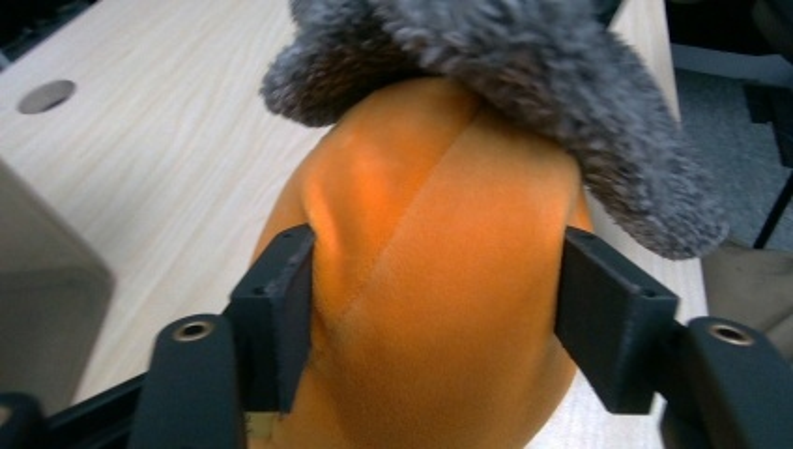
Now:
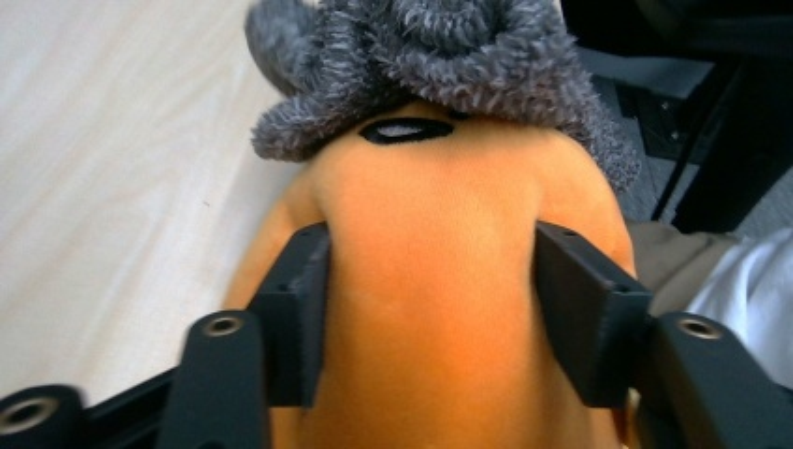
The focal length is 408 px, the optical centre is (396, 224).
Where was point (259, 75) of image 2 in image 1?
hidden
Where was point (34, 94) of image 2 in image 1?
[200, 136]
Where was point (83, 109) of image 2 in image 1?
[233, 147]
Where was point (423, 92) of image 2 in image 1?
moved
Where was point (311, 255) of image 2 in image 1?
on the gripper
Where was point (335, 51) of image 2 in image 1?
moved
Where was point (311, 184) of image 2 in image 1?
moved
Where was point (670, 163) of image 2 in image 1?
out of view
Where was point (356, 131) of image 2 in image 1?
moved
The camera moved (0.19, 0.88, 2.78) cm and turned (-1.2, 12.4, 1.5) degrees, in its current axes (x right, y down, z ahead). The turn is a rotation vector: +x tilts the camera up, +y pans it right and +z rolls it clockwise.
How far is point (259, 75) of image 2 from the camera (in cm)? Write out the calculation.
In image 1: hidden, so can't triangulate
Estimated depth: about 26.8 cm
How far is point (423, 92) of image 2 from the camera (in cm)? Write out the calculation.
In image 1: it moved, so can't triangulate
Estimated depth: about 9.7 cm
